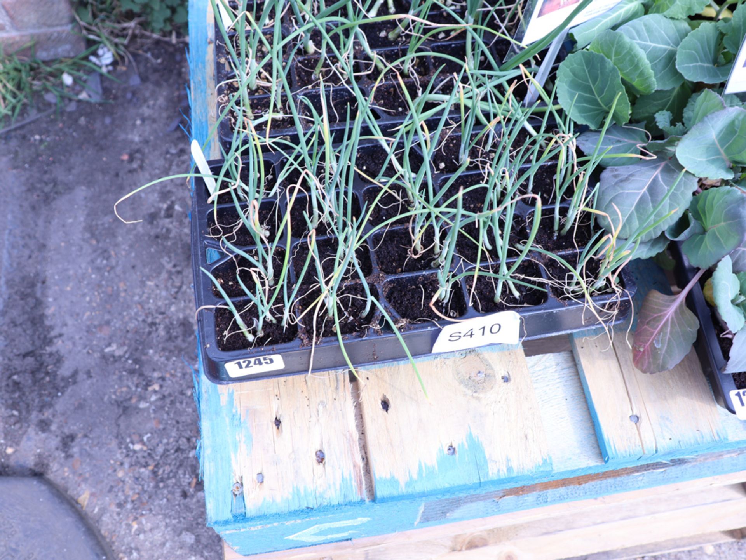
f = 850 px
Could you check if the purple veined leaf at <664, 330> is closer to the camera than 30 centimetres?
No
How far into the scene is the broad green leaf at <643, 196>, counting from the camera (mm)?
About 575 millimetres.
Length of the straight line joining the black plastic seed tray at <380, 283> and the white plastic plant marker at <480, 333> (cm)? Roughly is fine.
Roughly 7 centimetres.
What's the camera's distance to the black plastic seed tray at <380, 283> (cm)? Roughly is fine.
Roughly 57 centimetres from the viewpoint.
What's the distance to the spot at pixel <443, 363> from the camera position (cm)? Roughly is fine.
The spot at pixel <443, 363> sits about 60 centimetres away.
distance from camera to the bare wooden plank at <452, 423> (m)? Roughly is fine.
Roughly 0.58 metres.
